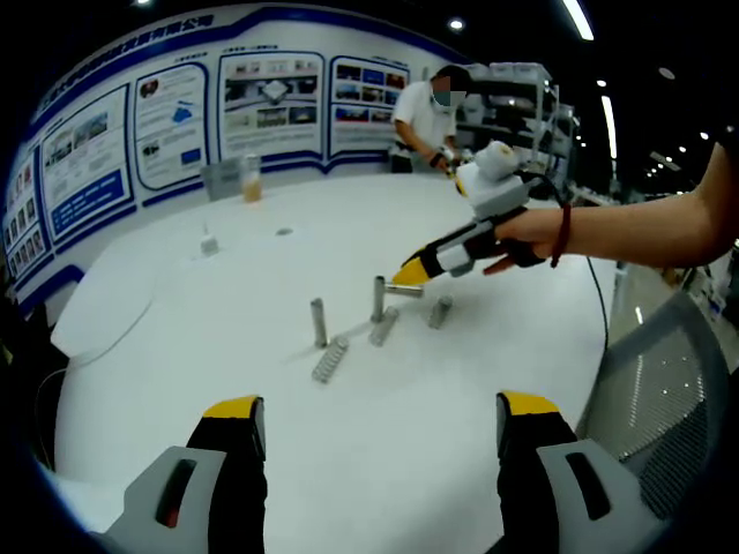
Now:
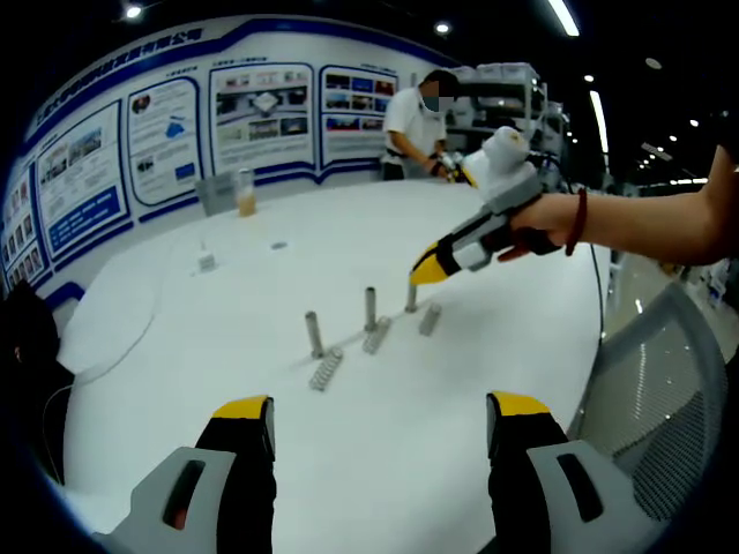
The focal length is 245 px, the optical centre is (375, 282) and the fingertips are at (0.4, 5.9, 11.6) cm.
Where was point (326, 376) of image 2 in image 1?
[330, 367]
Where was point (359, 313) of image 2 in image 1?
[367, 302]
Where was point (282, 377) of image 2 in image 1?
[283, 368]
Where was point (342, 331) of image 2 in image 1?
[348, 321]
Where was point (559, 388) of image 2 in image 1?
[565, 390]
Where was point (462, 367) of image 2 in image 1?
[469, 364]
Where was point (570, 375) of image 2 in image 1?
[576, 378]
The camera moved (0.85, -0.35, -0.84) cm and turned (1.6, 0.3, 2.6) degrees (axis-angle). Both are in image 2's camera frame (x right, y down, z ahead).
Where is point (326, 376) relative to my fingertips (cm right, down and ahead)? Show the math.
In image 1: (330, 367)
Lens distortion: small
Without the rotation = (330, 367) rotated by (-1.6, -0.3, -2.6) degrees = (332, 377)
Parallax in x = 332 - 326 = 6 px, too small to triangulate
Depth by eye: about 23.4 cm
Right of the camera: about -5.0 cm
Down from the camera: about 9.6 cm
From the fingertips = (right, down, depth) - fingertips = (-5.0, 9.6, 23.4) - (0.4, 5.9, 11.6) = (-5.4, 3.7, 11.8) cm
Is that point where the fingertips would close? no
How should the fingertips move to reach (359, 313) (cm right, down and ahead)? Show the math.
In image 1: (367, 302)
Lens distortion: small
Without the rotation = (367, 302) rotated by (-1.6, -0.3, -2.6) degrees = (367, 309)
Parallax in x = 367 - 359 = 8 px, too small to triangulate
Depth by eye: about 32.7 cm
Right of the camera = (x - centre x) * depth / focal length = (359 - 375) * 32.7 / 245 = -2.1 cm
Down from the camera = (y - centre y) * depth / focal length = (313 - 282) * 32.7 / 245 = 4.1 cm
From the fingertips = (right, down, depth) - fingertips = (-2.1, 4.1, 32.7) - (0.4, 5.9, 11.6) = (-2.5, -1.8, 21.1) cm
Is that point where the fingertips would close? no
